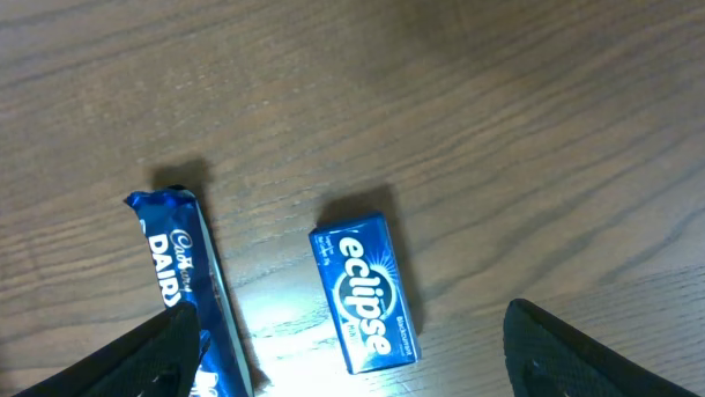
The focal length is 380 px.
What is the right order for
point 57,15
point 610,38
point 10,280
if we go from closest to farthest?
point 610,38 < point 57,15 < point 10,280

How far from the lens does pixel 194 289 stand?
19.6 cm

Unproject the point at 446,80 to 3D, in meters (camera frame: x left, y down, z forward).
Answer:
(-0.048, -0.061, 0.192)

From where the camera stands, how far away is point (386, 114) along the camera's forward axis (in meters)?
0.20

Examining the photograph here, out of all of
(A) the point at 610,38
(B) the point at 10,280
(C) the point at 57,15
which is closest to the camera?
(A) the point at 610,38

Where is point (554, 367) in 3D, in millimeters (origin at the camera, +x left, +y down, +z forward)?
(-39, 33, 74)

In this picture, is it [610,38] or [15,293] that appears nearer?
[610,38]

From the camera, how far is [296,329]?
217 mm

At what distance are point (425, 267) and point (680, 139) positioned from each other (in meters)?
0.14

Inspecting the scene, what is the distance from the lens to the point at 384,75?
0.637 ft

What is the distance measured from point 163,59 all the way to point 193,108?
31 mm

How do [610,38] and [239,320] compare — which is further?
[239,320]

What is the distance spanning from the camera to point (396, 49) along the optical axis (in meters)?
0.19

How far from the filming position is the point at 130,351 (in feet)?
0.22

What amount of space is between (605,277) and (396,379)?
12.5 cm

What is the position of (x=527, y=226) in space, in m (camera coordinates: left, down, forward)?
(-0.092, 0.014, 0.198)

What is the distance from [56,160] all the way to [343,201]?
0.17 m

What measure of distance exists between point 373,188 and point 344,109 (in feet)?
0.15

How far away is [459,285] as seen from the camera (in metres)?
0.20

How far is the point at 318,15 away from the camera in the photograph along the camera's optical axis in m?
0.19

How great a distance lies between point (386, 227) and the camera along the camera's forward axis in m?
0.19

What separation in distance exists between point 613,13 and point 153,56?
238mm

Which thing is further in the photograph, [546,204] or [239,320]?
[239,320]
